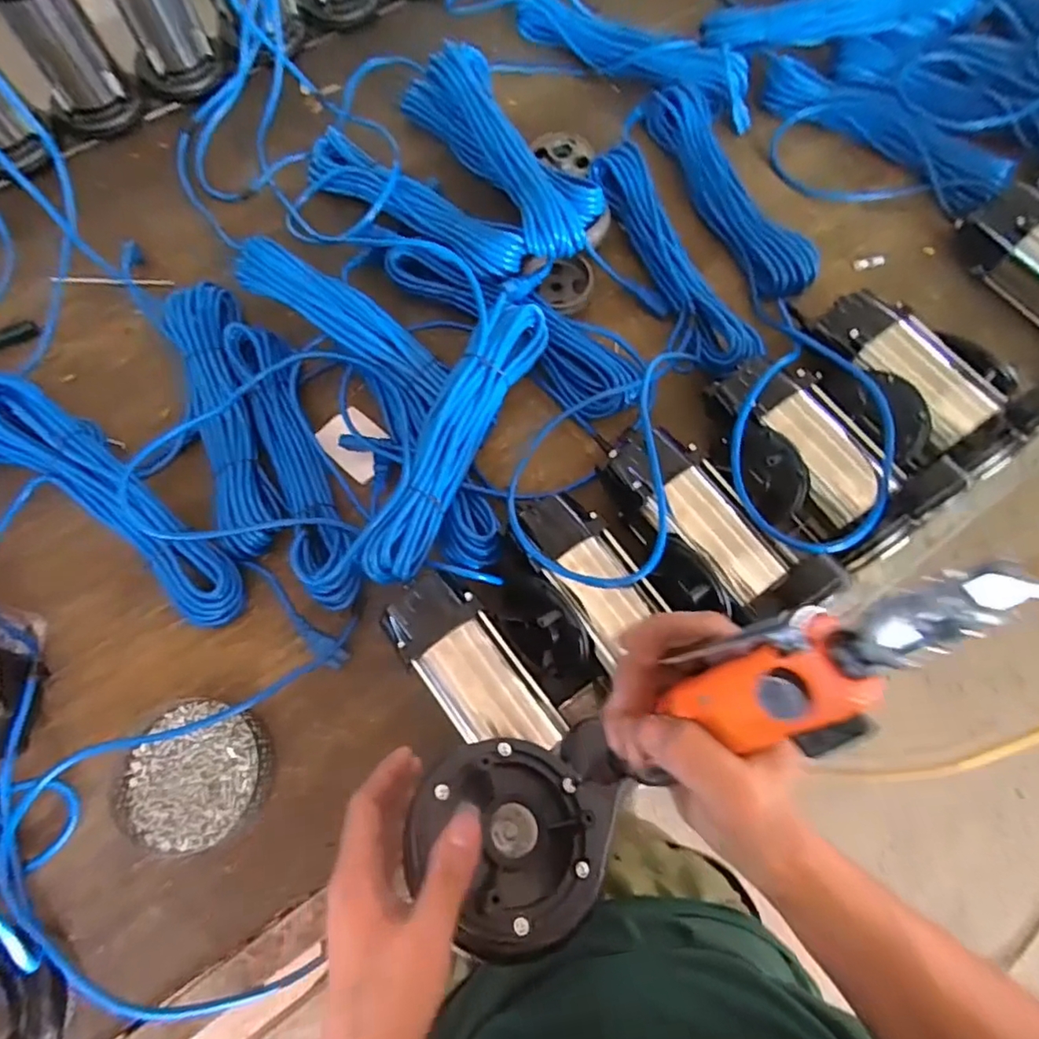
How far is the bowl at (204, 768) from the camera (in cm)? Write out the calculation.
Edges: (119, 779), (273, 779)
Real span: about 14.6 cm
Span in pixels = 273 - 119 = 154 px
Focal length: about 620 px
Distance from the camera = focal length * real span / span in pixels = 620 * 14.6 / 154 = 58.8 cm
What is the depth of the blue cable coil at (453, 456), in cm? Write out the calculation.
Edges: (531, 302), (374, 582)
Real span: about 33.0 cm
Span in pixels = sqrt((531 - 374)^2 + (582 - 302)^2) = 321 px
Distance from the camera = focal length * real span / span in pixels = 620 * 33.0 / 321 = 63.7 cm
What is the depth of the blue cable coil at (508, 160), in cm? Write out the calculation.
Edges: (427, 64), (590, 243)
Real span: about 31.3 cm
Span in pixels = sqrt((590 - 427)^2 + (243 - 64)^2) = 242 px
Distance from the camera = focal length * real span / span in pixels = 620 * 31.3 / 242 = 80.2 cm
